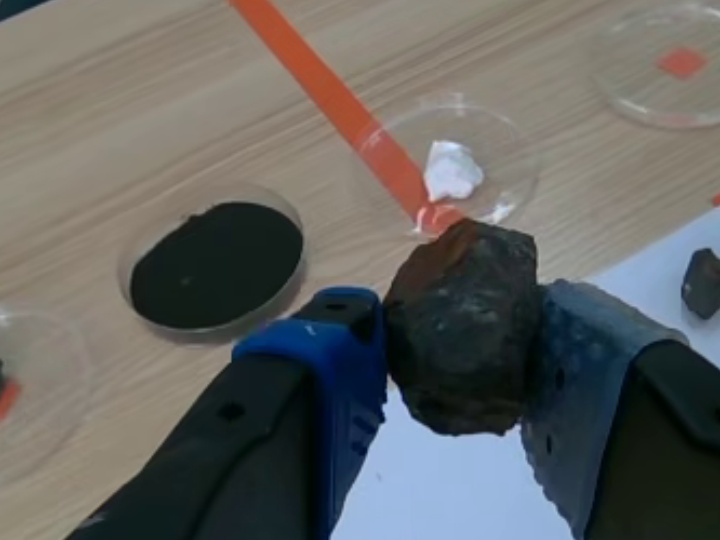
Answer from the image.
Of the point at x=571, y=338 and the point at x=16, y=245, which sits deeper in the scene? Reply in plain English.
The point at x=16, y=245 is the more distant one.
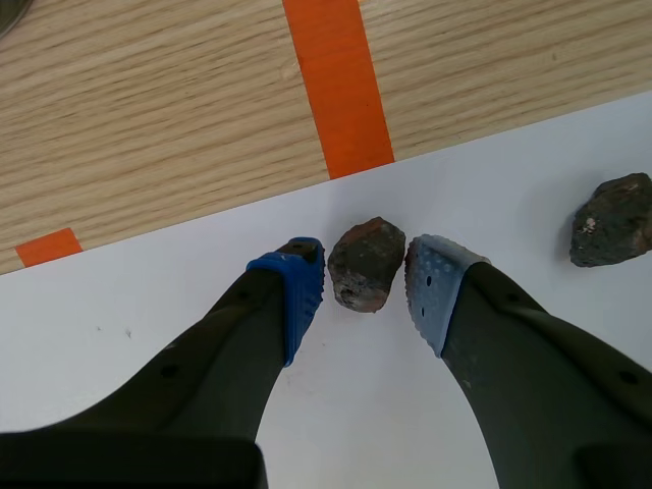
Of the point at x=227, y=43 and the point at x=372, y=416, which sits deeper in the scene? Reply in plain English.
The point at x=372, y=416 is the more distant one.
